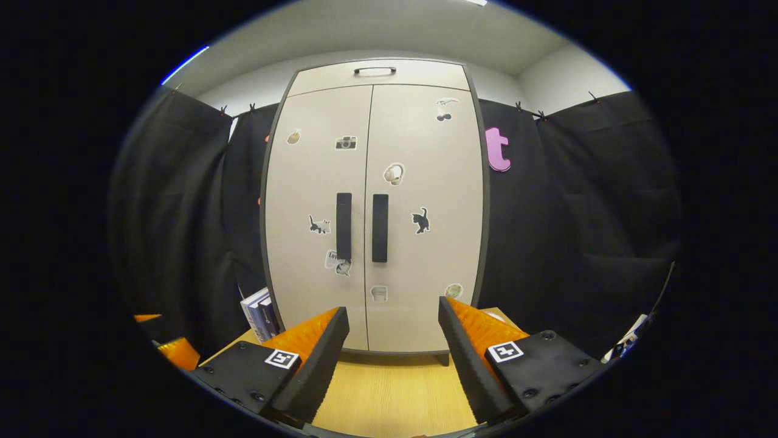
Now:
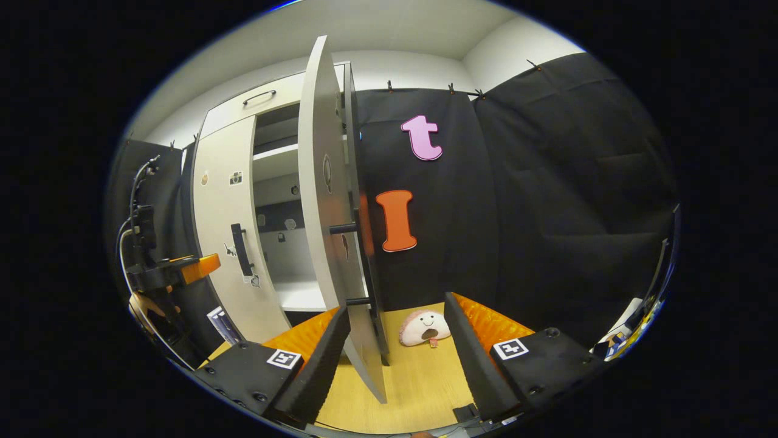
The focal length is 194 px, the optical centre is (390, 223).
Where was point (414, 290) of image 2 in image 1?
hidden
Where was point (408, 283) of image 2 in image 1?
hidden
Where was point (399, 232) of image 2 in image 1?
hidden
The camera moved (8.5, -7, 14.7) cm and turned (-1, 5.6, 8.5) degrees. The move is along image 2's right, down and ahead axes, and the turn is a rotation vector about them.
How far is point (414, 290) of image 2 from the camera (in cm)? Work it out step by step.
Match in image 1: hidden, so can't triangulate
Estimated depth ≈ 37.6 cm
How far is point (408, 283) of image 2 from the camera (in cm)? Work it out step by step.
Match in image 1: hidden, so can't triangulate
Estimated depth ≈ 37.4 cm
